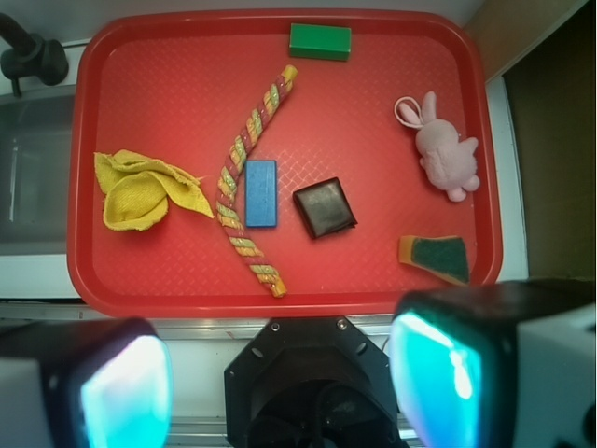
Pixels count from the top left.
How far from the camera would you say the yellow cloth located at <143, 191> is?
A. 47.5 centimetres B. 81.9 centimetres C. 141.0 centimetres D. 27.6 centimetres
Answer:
D
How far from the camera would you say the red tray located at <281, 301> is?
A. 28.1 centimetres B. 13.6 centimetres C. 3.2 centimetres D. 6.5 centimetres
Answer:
A
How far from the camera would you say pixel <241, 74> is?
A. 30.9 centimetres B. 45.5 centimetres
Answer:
A
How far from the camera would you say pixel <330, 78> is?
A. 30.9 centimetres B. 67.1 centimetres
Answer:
A
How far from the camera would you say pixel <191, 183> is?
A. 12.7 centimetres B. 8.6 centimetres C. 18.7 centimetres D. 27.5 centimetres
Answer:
D
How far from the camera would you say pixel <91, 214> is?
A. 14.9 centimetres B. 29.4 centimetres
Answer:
B
